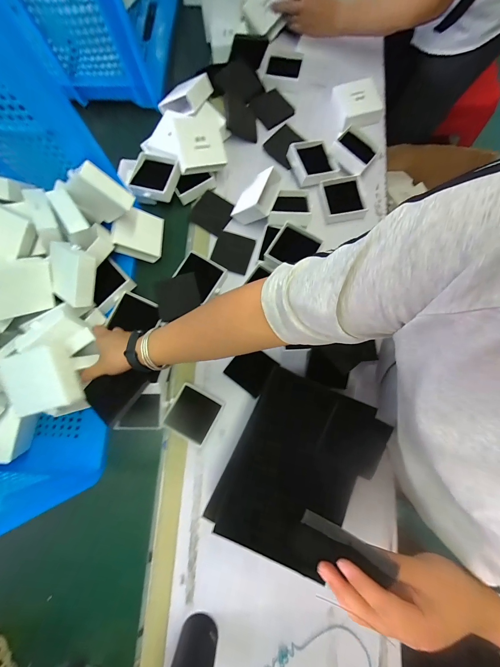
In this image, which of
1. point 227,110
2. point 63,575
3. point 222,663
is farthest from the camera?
point 227,110

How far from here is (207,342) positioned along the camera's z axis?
0.358 m

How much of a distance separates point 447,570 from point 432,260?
275 mm

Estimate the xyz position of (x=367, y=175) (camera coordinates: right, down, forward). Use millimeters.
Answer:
(273, -368, 645)

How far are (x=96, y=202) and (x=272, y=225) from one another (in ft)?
1.112

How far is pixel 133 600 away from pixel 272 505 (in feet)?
1.379

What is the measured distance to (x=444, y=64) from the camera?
73.6cm

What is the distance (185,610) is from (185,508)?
6.36 inches

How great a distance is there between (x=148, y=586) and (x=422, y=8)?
139.2 centimetres

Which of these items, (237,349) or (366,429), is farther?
(366,429)

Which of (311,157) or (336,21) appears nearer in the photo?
(311,157)

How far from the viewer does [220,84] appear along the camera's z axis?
668 mm

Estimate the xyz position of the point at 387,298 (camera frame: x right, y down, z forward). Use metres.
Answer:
(0.106, -0.027, 0.213)

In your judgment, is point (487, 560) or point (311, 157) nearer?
point (487, 560)

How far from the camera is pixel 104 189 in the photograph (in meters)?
0.464

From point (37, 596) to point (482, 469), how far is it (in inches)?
28.59

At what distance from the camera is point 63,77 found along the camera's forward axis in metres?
0.625

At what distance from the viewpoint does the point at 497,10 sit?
644 millimetres

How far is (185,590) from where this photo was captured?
49.0 centimetres

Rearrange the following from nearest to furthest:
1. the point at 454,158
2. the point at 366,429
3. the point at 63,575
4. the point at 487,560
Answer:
the point at 487,560 < the point at 366,429 < the point at 63,575 < the point at 454,158

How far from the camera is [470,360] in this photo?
0.190 m

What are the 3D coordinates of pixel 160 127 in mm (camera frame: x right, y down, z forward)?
(-200, -458, 617)

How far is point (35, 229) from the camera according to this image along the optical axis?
0.453m
